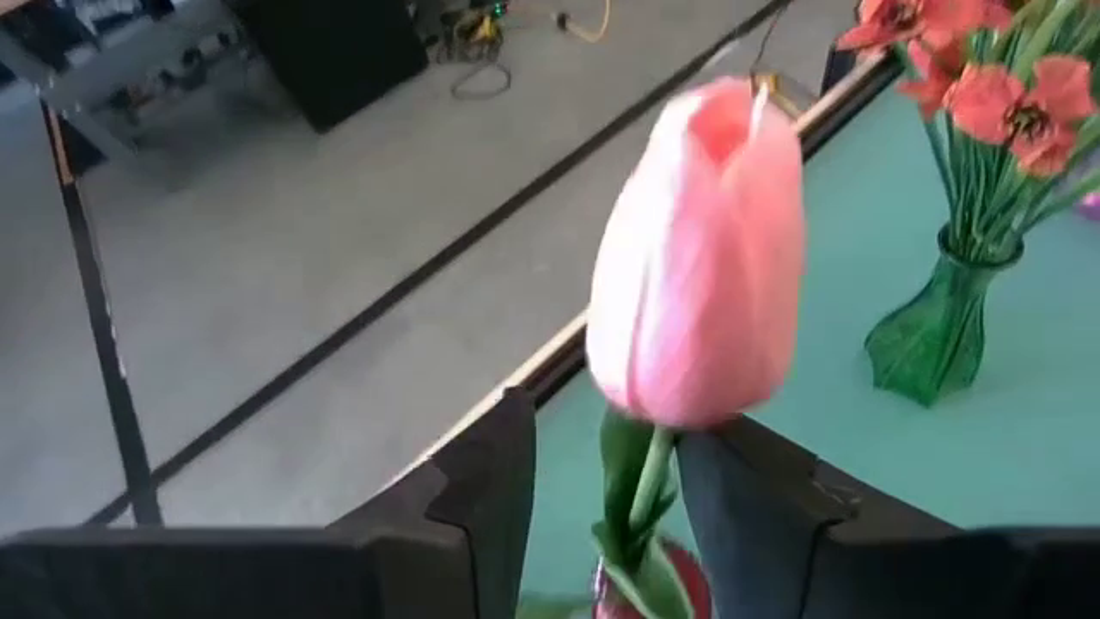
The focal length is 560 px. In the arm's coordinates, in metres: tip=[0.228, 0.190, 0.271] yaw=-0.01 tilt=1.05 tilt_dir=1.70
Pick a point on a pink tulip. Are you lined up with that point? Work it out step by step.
Pink tulip: at (696, 258)
Where the gripper would land if it went straight down: (606, 411)
Error right in the image ≈ 0.019 m
Error up in the image ≈ -0.001 m
Image right, in the arm's axes = (cos(yaw), sin(yaw)) = (cos(-0.01), sin(-0.01)) = (1.000, -0.010)
Image up, in the arm's axes = (-sin(yaw), cos(yaw)) = (0.010, 1.000)
Move = error right × image right + error up × image up = 0.019 × (1.000, -0.010) + (-0.001) × (0.010, 1.000) = (0.019, -0.001) m
New position = tip + move = (0.228, 0.190) + (0.019, -0.001) = (0.247, 0.189) m
Distance to move = √(0.019² + (-0.001)²) = 0.019 m
Lined up (within 0.02 m)? 0.019 < 0.02, so yes
